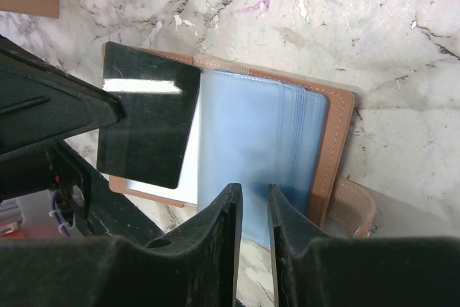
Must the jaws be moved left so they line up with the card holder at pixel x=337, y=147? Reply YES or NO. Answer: NO.
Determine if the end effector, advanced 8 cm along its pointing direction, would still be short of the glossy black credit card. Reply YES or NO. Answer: NO.
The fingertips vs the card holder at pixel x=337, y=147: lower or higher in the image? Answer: Lower.
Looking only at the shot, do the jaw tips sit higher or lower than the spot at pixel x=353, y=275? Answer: Higher.
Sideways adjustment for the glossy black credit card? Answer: Left by 6.5 cm.
